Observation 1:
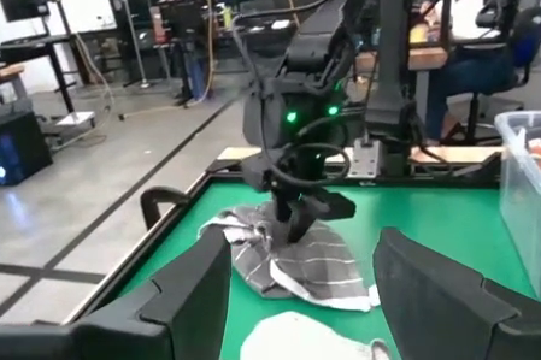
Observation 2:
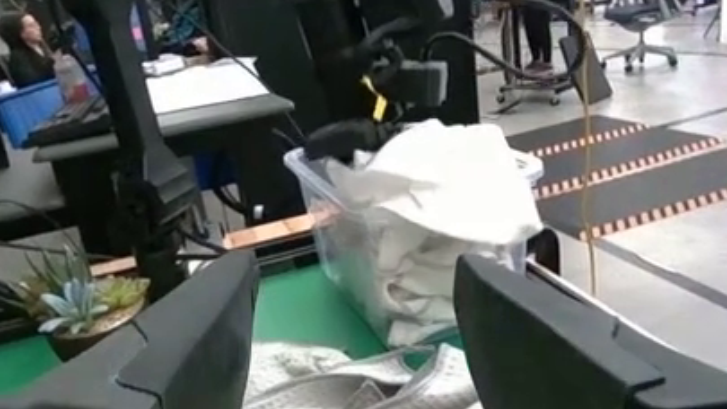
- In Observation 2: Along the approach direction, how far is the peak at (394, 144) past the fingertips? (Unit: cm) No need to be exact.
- About 37 centimetres
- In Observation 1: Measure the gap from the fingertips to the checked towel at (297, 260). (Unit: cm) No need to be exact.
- About 43 centimetres
